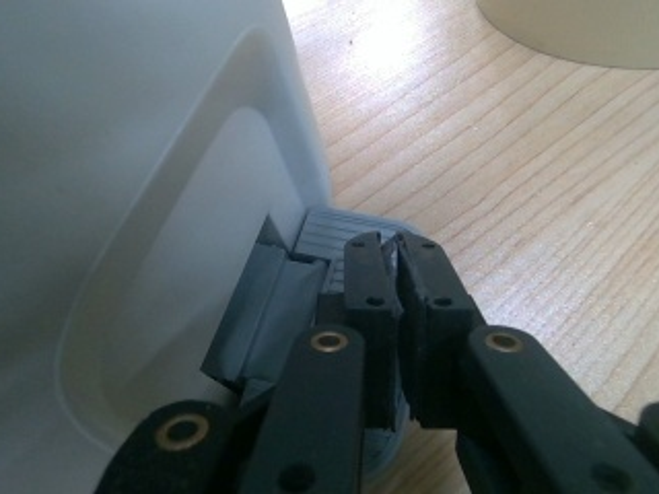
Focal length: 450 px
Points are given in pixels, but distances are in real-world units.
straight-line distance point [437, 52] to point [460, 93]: 0.028 m
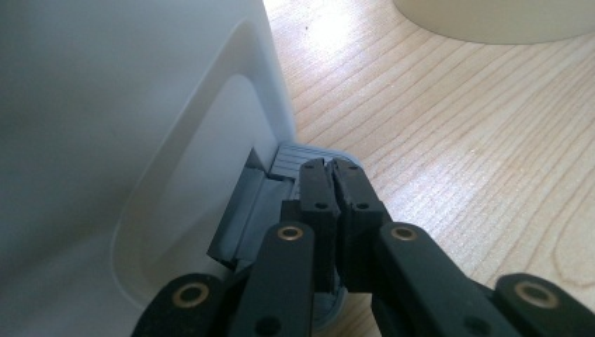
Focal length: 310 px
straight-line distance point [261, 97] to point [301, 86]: 0.066 m
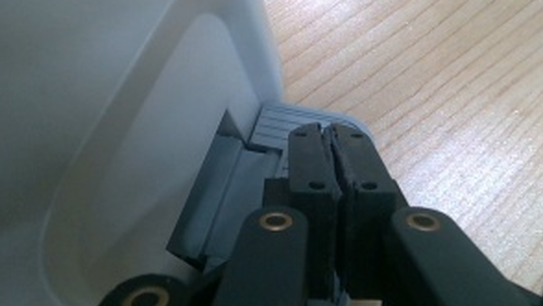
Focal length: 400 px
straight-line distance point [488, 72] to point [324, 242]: 0.096 m
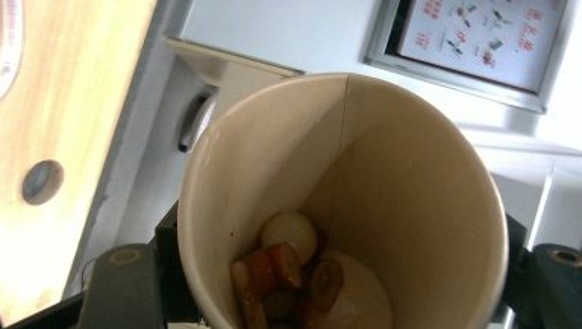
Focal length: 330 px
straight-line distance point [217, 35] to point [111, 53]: 1.217 m
